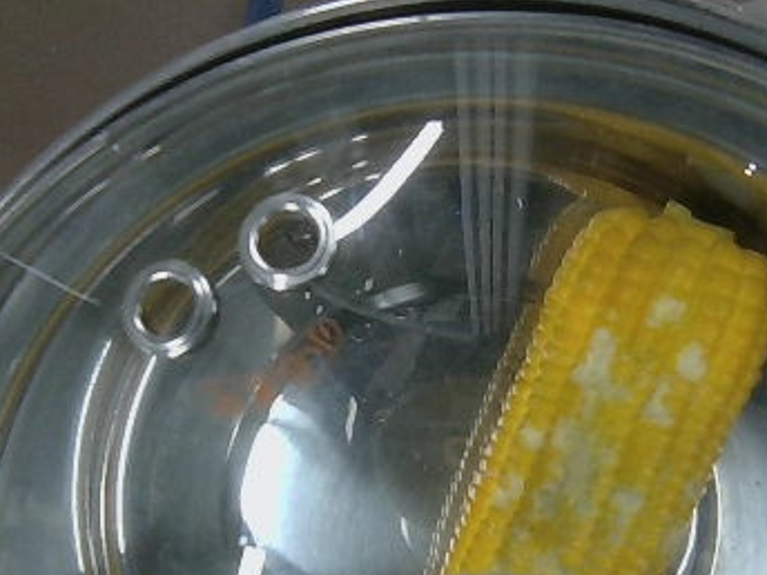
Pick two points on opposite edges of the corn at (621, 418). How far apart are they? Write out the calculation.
Actual size ≈ 4.7 cm
Opposite edges: (518, 371), (715, 461)
Size in pixels = √((715 − 518)² + (461 − 371)²) = 217 px
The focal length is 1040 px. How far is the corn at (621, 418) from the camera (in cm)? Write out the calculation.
Depth = focal length × actual size / size in pixels = 1040 × 4.7 / 217 = 22.5 cm
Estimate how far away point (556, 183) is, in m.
0.23
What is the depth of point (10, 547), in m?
0.22
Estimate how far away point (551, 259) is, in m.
0.26
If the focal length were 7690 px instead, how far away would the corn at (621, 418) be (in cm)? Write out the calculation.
Depth = focal length × actual size / size in pixels = 7690 × 4.7 / 217 = 166.6 cm
